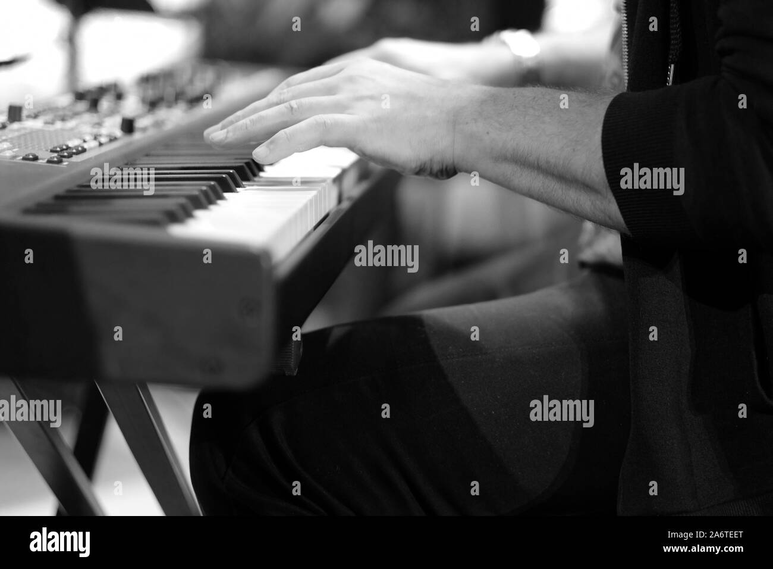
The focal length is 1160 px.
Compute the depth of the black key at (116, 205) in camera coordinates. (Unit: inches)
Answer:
24.6 inches
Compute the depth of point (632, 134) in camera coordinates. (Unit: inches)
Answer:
25.2 inches
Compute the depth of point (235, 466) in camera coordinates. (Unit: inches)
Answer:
30.0 inches
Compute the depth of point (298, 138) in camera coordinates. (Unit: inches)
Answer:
27.4 inches
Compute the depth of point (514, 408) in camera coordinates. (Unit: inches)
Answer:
30.5 inches
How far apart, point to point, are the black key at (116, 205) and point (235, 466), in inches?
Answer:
8.6 inches
